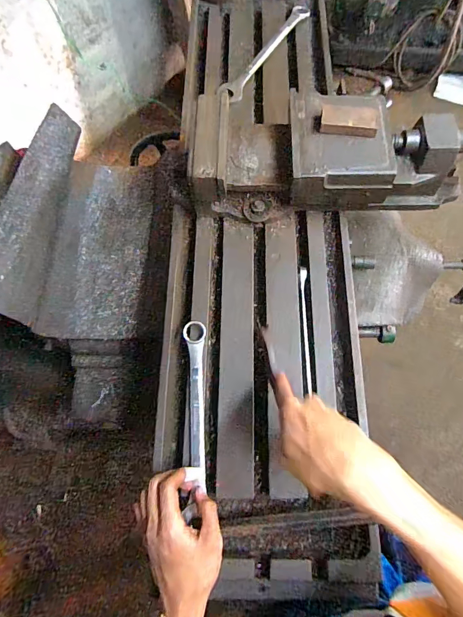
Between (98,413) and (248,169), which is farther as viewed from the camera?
(98,413)

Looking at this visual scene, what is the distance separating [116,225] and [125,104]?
4.067 feet

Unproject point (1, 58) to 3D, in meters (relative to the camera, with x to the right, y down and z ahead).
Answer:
(-0.769, -0.839, 1.278)

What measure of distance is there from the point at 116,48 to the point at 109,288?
4.349 feet

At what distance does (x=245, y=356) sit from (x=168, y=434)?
0.468 feet

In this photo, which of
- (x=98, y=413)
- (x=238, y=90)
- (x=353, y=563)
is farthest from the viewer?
(x=98, y=413)

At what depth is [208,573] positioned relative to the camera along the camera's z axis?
1.317 ft

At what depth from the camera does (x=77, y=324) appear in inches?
28.34

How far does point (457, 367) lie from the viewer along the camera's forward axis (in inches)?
56.33

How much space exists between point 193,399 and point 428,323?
50.05 inches

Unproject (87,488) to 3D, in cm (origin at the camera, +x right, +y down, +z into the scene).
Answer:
(-48.8, 61.1, 135.8)

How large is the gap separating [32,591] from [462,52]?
8.626 feet

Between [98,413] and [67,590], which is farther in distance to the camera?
[67,590]

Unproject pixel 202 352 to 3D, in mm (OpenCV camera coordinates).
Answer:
(-37, 57, 513)

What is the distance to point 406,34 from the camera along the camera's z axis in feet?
5.426

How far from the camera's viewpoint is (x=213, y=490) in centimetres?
46.9

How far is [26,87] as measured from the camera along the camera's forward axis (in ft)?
4.543

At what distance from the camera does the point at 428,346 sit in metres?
1.465

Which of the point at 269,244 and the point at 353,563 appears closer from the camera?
the point at 353,563

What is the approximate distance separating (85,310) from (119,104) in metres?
1.379

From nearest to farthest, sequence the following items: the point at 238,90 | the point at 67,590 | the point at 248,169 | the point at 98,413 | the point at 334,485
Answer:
the point at 334,485 → the point at 248,169 → the point at 238,90 → the point at 98,413 → the point at 67,590

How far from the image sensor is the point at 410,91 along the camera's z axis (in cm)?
179.9

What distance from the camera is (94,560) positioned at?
4.261 ft
